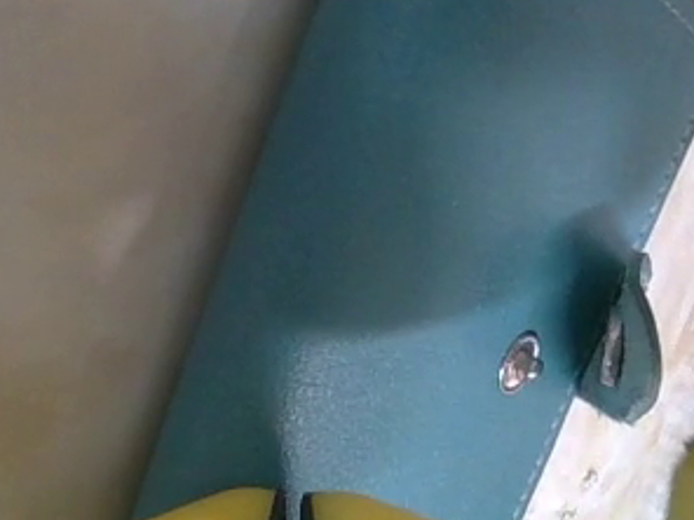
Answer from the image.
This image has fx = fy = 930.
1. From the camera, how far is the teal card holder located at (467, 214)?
I'd say 10.1 cm.
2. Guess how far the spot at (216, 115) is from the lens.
It's roughly 9.4 cm from the lens.
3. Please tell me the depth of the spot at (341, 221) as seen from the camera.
About 9.0 cm.
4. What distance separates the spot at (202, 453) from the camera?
The depth is 9.1 cm.
